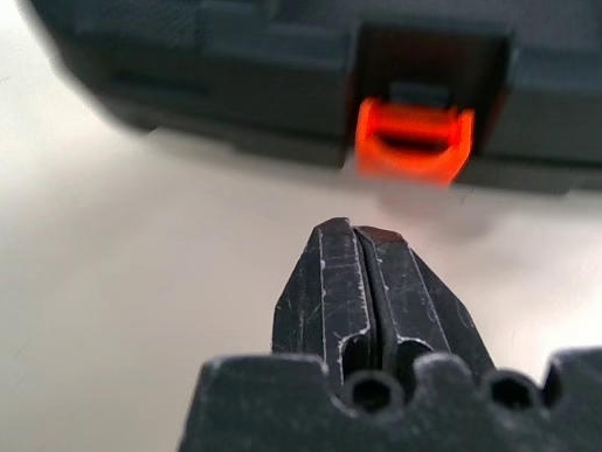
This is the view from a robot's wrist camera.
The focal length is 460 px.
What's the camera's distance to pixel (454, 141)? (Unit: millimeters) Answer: About 114 millimeters.
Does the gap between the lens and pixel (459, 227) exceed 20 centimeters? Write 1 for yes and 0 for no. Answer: 0
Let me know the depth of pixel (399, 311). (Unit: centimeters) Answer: 6.9 centimeters from the camera.
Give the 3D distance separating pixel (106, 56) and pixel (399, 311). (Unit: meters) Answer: Straight line: 0.109 meters.
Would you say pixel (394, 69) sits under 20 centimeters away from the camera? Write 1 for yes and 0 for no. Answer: 1
